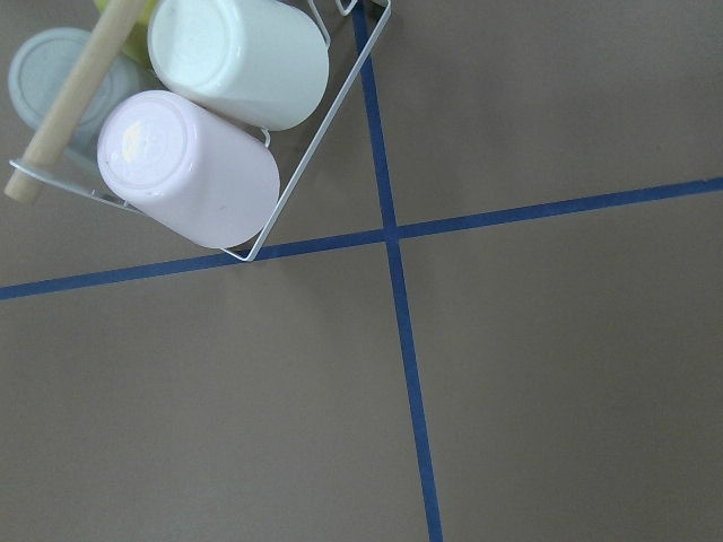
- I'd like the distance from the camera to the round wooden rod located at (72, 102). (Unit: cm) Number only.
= 25.0
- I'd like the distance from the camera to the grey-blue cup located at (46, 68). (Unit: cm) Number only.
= 26.3
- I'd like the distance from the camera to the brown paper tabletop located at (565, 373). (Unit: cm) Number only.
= 39.1
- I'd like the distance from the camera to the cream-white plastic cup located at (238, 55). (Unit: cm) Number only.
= 25.6
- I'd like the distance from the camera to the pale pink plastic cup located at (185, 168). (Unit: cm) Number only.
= 25.0
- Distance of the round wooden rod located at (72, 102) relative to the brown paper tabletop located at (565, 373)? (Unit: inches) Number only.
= 14.1
